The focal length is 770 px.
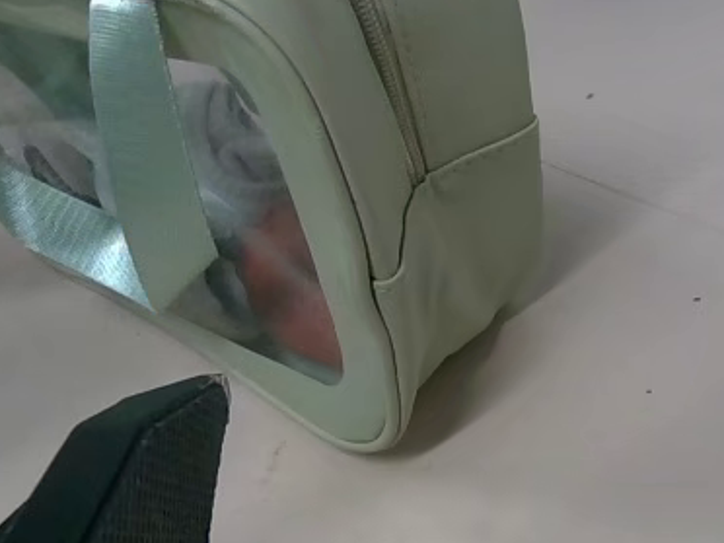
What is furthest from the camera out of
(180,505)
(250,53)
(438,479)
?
(438,479)

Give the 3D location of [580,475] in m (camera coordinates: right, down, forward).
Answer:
(0.060, 0.056, 0.203)

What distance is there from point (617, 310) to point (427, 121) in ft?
0.32

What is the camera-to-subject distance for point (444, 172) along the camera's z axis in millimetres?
203

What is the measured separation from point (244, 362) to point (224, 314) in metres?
0.02

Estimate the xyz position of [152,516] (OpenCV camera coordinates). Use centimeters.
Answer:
(-2.1, 2.4, 7.6)

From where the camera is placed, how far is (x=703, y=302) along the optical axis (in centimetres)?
24.0

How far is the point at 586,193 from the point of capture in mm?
297

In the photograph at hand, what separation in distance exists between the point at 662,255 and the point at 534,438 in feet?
0.29

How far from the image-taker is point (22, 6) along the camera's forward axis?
0.20 m

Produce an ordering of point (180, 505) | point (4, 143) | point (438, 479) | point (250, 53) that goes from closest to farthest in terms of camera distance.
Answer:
point (180, 505)
point (250, 53)
point (438, 479)
point (4, 143)

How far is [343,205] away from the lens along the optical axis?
0.18 meters

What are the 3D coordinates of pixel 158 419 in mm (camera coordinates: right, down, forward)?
(-21, 16, 82)

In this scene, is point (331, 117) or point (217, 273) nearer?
point (331, 117)

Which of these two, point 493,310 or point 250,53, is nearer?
point 250,53

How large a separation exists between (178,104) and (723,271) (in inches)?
7.03

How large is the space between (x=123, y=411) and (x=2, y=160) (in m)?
0.26

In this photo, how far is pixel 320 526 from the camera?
0.697 ft

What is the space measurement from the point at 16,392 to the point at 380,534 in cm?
15.8

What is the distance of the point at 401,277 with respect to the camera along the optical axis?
0.637 feet

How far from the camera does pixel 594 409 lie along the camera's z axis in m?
0.22

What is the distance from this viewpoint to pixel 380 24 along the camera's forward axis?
0.594 ft

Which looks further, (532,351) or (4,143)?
(4,143)
